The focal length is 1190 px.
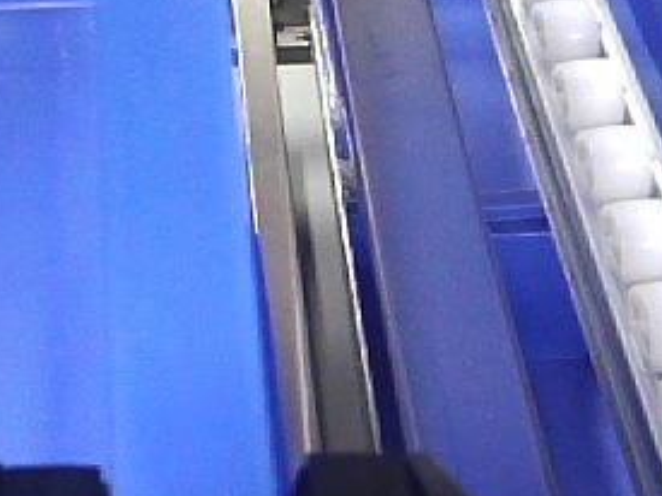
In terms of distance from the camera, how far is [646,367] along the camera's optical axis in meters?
0.396

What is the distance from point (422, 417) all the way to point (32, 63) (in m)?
0.142

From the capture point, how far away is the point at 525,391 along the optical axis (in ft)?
1.086

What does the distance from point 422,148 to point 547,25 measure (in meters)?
0.135

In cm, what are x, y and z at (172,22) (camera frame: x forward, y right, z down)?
(15.3, -2.1, -2.9)

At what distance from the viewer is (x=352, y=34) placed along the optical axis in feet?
1.311

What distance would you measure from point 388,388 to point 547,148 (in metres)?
0.165

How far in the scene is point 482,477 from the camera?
315 mm

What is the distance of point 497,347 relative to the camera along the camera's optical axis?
339 mm

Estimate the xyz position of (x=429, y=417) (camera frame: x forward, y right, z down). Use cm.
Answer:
(32.5, 2.6, 4.5)

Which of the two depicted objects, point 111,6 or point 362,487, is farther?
point 111,6

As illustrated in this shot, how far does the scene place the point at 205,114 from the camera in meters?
0.145

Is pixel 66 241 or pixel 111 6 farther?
pixel 66 241

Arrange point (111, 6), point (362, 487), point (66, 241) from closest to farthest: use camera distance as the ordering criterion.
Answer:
point (362, 487), point (111, 6), point (66, 241)

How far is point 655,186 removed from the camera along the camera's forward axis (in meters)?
0.432

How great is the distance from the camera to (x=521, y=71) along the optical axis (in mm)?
486

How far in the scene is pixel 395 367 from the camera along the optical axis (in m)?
0.333

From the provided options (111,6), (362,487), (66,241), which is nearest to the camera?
(362,487)

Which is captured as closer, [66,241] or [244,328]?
[244,328]

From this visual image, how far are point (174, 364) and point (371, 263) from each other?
0.775 feet

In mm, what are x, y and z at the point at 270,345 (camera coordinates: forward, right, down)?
(130, -7, 11)

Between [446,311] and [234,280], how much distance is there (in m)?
0.222
